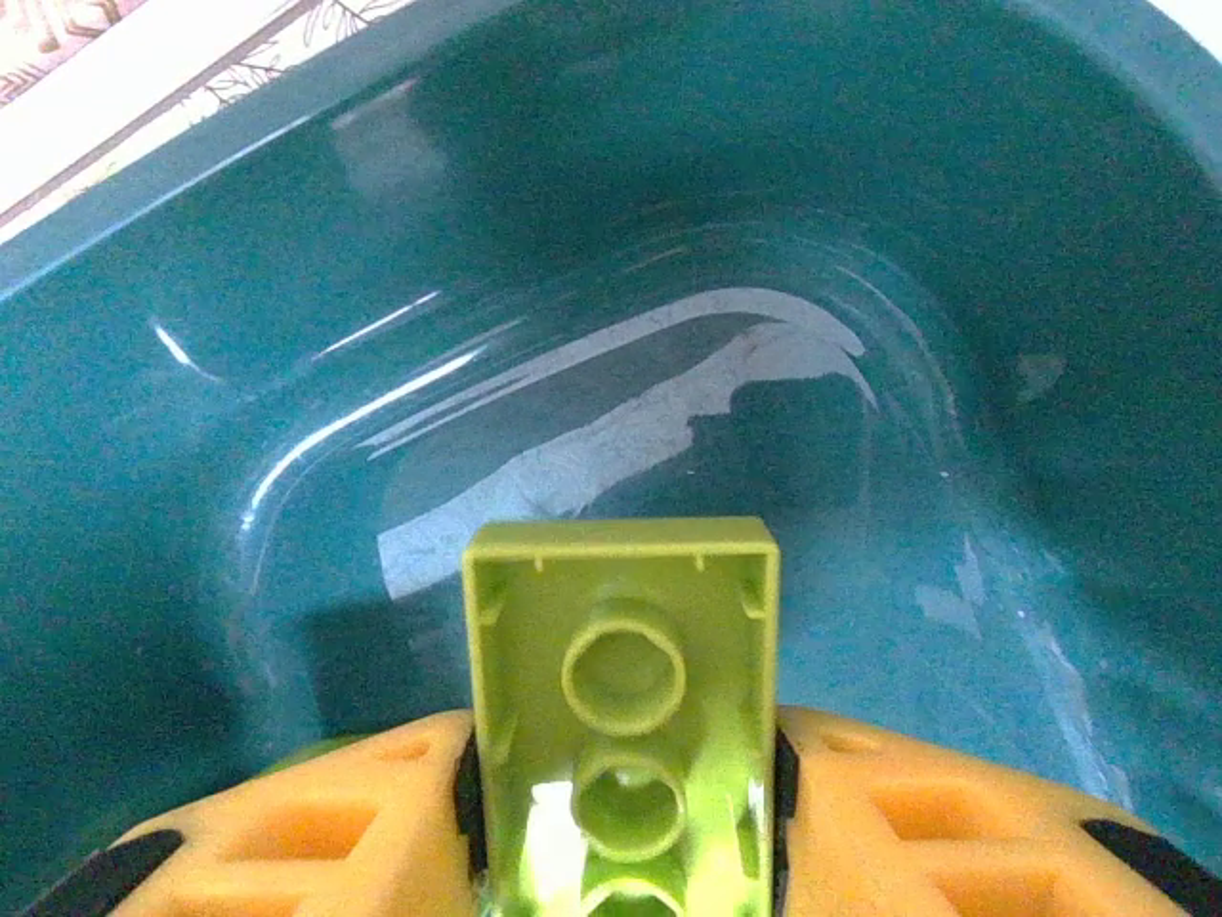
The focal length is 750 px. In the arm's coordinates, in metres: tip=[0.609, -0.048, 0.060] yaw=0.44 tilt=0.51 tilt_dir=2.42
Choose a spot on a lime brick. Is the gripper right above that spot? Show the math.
Lime brick: at (621, 660)
Going straight down, the gripper lands at: (626, 742)
Gap right in the picture ≈ 0.001 m
Gap up in the picture ≈ 0.013 m
Picture right, in the arm's axes = (cos(yaw), sin(yaw)) = (cos(0.44), sin(0.44)) = (0.905, 0.426)
Picture up, in the arm's axes = (-sin(yaw), cos(yaw)) = (-0.426, 0.905)
Move = gap right × picture right + gap up × picture up = 0.001 × (0.905, 0.426) + 0.013 × (-0.426, 0.905) = (-0.005, 0.012) m
New position = tip + move = (0.609, -0.048) + (-0.005, 0.012) = (0.604, -0.036) m
Length of the move = √((-0.005)² + 0.012²) = 0.013 m
Lined up (within 0.02 m)? 0.013 < 0.02, so yes
